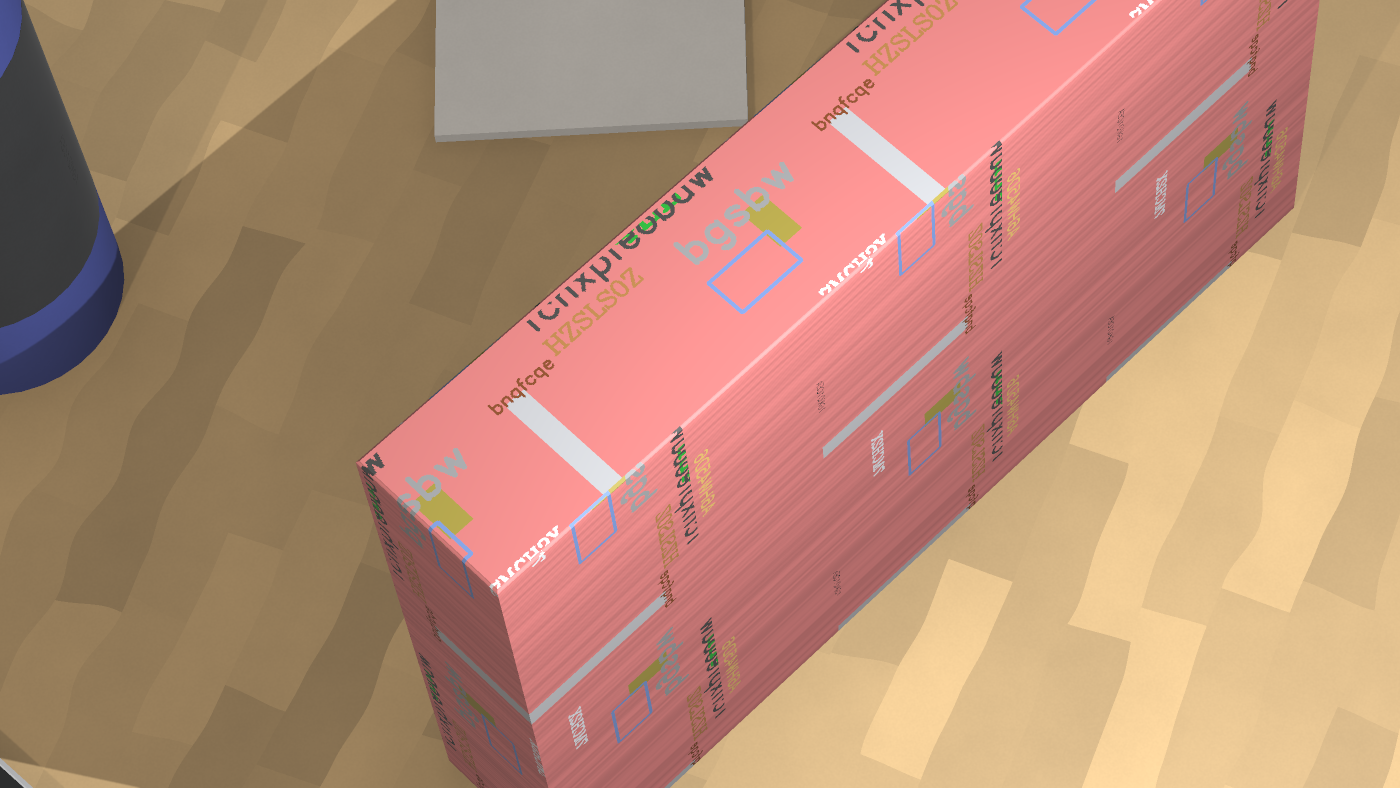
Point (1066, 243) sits 1.13 m from the camera.
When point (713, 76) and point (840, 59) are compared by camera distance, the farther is point (713, 76).
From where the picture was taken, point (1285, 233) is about 1.25 m away.
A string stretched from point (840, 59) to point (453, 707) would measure 0.22 m.
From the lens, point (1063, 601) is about 1.20 m away.
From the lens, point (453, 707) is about 1.13 m away.
